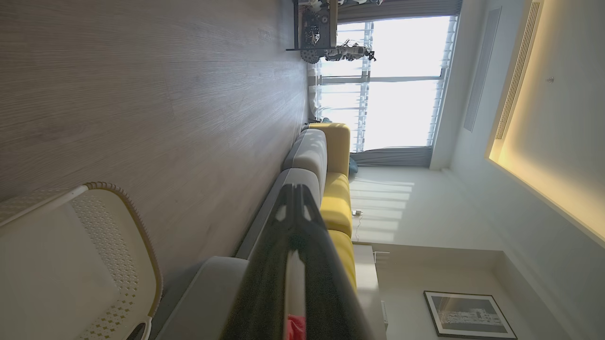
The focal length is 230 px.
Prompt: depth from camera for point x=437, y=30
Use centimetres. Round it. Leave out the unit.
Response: 343

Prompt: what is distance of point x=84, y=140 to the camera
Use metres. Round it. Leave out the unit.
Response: 0.45

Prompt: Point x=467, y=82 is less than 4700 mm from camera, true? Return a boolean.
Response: true

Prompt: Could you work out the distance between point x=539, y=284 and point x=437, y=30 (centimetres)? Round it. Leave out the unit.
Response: 347

